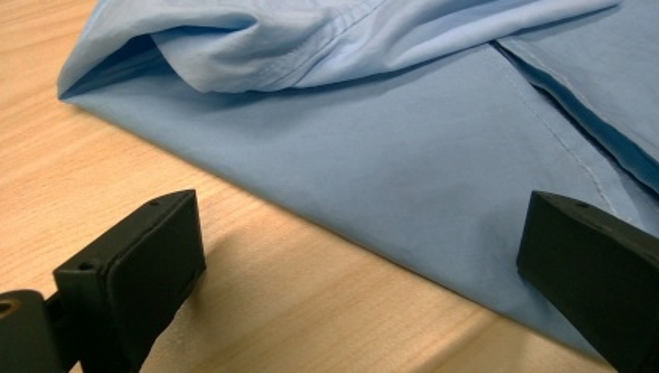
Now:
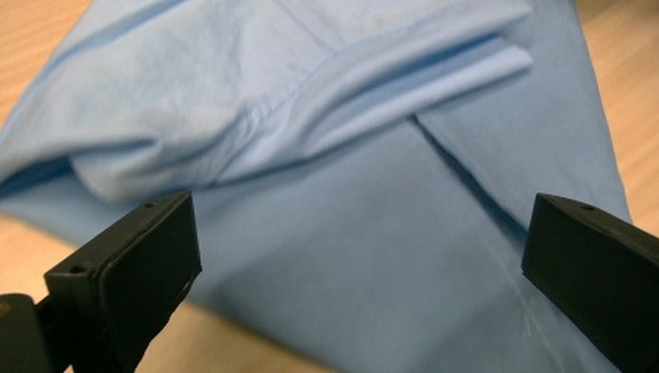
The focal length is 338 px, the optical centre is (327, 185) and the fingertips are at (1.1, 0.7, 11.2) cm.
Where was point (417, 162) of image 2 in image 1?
[502, 85]
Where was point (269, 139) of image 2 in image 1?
[353, 47]
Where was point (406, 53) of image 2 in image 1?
out of view
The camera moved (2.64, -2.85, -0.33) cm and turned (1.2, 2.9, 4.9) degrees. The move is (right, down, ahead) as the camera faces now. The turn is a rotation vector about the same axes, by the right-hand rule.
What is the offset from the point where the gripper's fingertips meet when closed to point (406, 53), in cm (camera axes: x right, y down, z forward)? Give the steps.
Match in image 1: out of view, so can't triangulate
Estimated depth ≈ 15.5 cm
Right of the camera = (x - centre x) · depth / focal length = (406 - 327) · 15.5 / 338 = 3.6 cm
Down from the camera = (y - centre y) · depth / focal length = (53 - 185) · 15.5 / 338 = -6.1 cm
From the fingertips = (right, down, depth) - fingertips = (3.6, -6.1, 15.5) - (1.1, 0.7, 11.2) = (2.5, -6.8, 4.3) cm
Would the fingertips close on that exact spot? no
